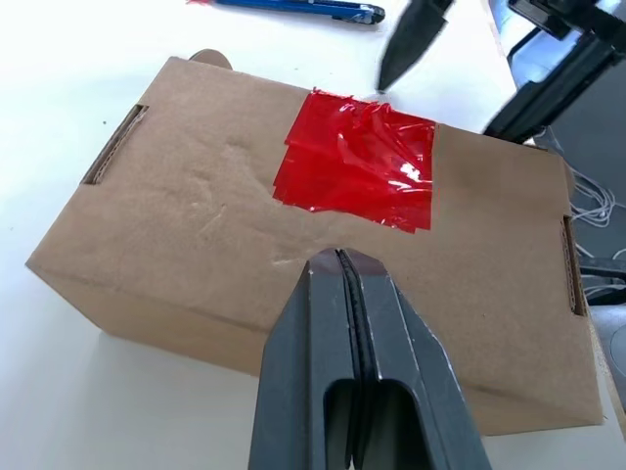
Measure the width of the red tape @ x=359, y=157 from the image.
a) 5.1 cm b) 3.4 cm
a)
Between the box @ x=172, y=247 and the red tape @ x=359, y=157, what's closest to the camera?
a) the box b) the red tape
a)
